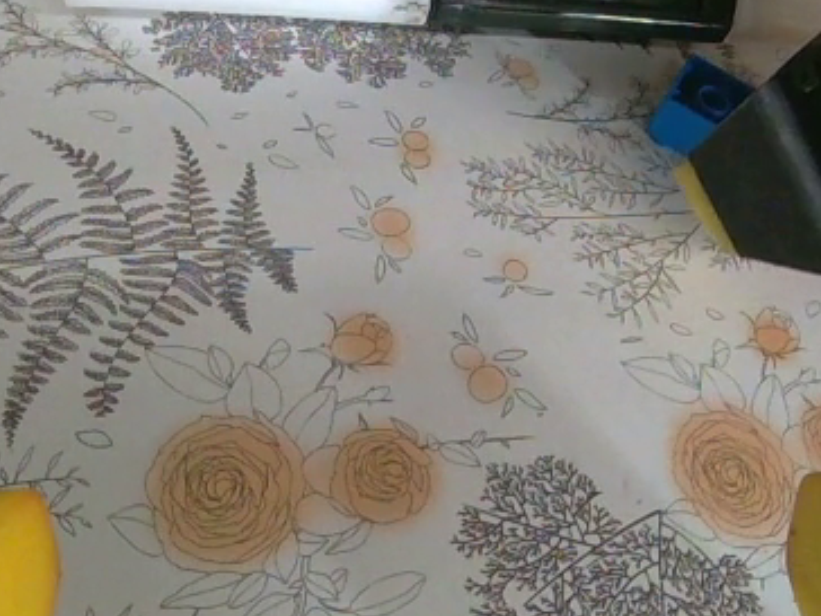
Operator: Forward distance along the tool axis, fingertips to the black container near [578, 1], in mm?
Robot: 254
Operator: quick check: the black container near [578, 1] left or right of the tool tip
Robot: right
